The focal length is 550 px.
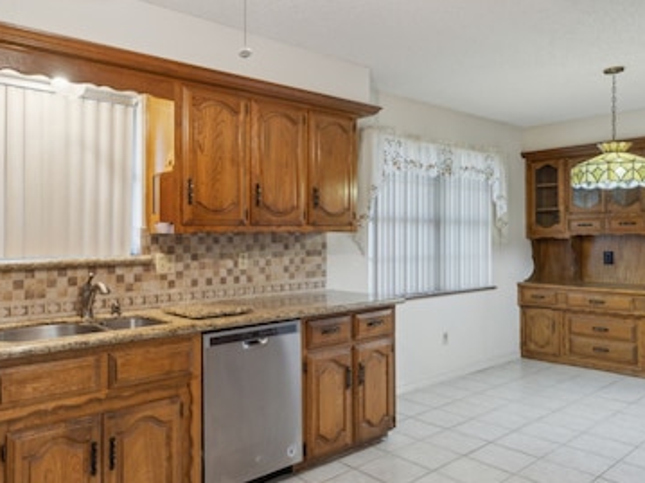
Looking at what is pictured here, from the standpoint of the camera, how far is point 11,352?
6.38 feet

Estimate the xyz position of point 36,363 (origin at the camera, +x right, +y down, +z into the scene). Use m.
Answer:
(-1.11, 0.47, 2.05)

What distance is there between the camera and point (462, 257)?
5405 mm

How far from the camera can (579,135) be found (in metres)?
5.71

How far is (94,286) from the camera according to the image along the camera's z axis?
2647 millimetres

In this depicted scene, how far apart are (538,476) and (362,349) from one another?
1.16 metres

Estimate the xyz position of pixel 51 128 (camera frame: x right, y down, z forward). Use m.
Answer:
(-1.40, -0.58, 2.71)

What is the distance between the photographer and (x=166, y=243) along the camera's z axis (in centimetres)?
308

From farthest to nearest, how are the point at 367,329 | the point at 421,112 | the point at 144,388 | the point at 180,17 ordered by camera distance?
the point at 421,112 > the point at 367,329 > the point at 180,17 > the point at 144,388

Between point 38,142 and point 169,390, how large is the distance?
1411 millimetres

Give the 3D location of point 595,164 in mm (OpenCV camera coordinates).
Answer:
(1878, -539, 3966)

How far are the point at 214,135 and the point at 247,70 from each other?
478 mm

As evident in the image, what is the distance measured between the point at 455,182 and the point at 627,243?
1.91 meters

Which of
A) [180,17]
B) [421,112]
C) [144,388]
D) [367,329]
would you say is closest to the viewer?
[144,388]

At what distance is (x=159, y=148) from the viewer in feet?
9.63

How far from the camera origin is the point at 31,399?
203 centimetres

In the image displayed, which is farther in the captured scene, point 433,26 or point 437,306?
point 437,306

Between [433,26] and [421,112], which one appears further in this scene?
[421,112]

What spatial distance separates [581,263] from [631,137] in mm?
1377

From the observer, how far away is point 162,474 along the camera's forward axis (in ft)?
8.00

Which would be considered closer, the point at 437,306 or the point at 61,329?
the point at 61,329

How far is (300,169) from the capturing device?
3374 millimetres

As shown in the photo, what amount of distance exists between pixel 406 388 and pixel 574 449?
1421 mm
